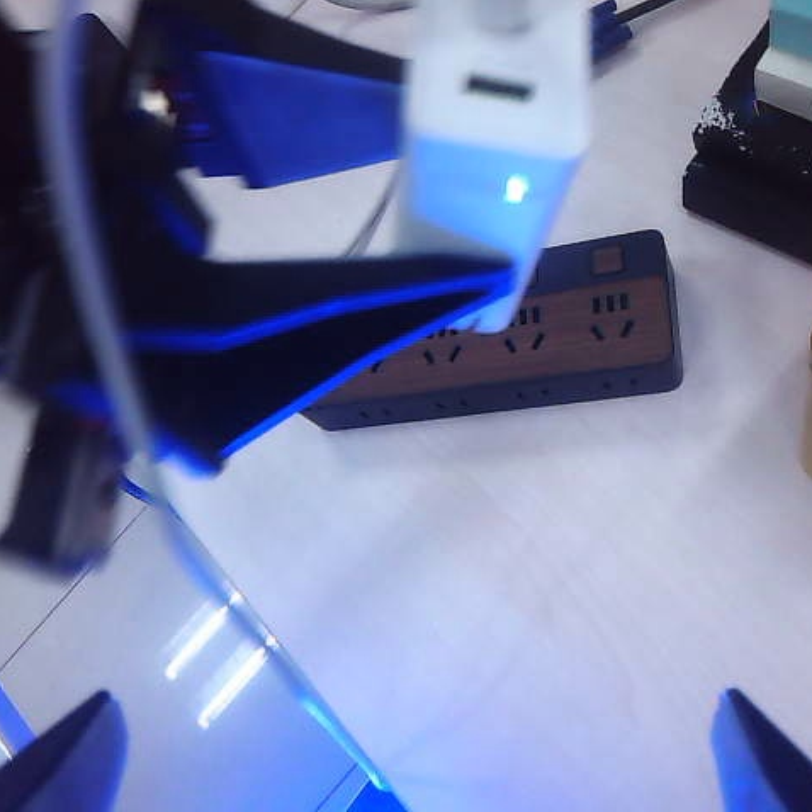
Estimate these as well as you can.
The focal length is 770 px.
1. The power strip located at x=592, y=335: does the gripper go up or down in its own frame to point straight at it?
Move the gripper down.
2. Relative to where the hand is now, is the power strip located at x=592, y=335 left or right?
For the power strip located at x=592, y=335, it's right.
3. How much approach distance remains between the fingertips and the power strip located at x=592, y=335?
Approximately 25.8 centimetres.
